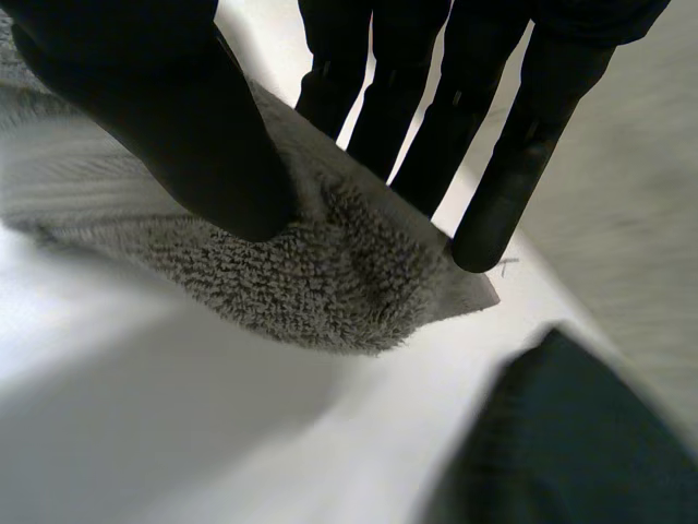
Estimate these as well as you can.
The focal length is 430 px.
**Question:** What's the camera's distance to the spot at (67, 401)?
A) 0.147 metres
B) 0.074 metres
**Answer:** A) 0.147 metres

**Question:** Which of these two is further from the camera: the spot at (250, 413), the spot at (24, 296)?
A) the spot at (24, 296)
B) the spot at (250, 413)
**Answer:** B) the spot at (250, 413)

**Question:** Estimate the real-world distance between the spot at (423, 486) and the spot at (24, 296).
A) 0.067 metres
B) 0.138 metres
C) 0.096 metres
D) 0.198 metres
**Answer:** D) 0.198 metres

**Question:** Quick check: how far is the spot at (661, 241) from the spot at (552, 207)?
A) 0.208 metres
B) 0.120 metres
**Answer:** B) 0.120 metres

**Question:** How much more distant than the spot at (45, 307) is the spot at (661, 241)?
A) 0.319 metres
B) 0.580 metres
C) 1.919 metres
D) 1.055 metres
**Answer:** A) 0.319 metres

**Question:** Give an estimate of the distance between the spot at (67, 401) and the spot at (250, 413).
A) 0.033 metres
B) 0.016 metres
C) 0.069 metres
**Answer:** C) 0.069 metres

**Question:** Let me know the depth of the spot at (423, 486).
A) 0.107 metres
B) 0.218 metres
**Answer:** B) 0.218 metres

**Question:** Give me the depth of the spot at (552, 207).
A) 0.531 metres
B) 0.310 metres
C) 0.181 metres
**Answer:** A) 0.531 metres

